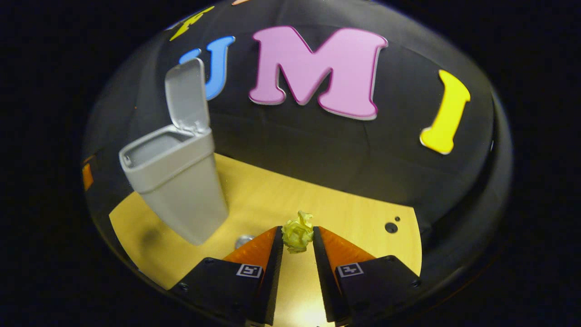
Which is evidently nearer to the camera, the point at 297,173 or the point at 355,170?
the point at 355,170

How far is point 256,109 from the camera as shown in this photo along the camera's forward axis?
397mm

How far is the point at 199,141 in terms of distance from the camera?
0.748 feet

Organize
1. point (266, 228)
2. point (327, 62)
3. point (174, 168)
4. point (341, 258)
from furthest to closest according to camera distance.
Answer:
point (266, 228) > point (327, 62) > point (174, 168) > point (341, 258)

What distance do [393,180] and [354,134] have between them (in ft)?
0.803

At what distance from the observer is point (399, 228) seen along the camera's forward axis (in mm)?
368

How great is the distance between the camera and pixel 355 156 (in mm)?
409

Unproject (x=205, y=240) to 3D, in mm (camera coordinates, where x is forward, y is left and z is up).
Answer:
(292, 234, -224)

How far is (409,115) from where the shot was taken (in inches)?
10.18

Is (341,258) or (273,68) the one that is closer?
(341,258)

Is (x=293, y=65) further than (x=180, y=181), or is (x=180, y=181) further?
(x=293, y=65)

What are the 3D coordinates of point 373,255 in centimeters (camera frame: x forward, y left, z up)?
(28.9, -23.2, -28.4)

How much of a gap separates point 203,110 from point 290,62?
0.795 feet

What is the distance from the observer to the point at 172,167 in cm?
18.7

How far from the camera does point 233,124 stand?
0.464 m

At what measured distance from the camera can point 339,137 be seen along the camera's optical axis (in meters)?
0.384

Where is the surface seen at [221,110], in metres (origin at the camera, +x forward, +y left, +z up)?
(0.432, 0.252, 0.231)

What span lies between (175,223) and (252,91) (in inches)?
17.08

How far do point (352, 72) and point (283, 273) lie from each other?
548 mm

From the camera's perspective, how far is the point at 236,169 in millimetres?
579

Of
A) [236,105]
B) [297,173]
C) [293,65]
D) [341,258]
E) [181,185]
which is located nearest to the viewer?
[341,258]

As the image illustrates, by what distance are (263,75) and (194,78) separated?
0.635ft

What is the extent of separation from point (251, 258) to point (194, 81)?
1.071 feet
